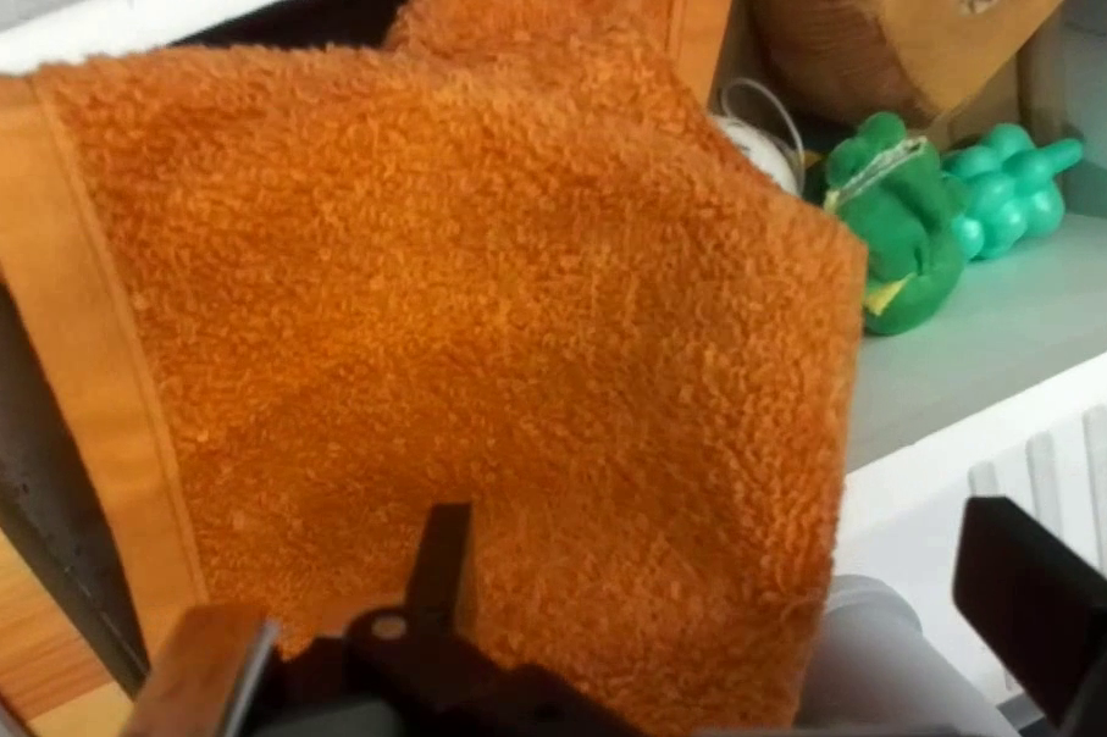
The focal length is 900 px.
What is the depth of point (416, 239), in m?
0.157
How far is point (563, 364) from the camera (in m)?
0.161
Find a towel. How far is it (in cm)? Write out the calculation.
Location: (480, 316)
Opposite edges: (42, 369), (854, 369)
Span in pixels = 854 − 42 = 812 px
Physical span ≈ 13.8 cm
Depth = focal length × physical span ÷ span in pixels = 900 × 13.8 ÷ 812 = 15.3 cm
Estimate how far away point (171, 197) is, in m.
0.146
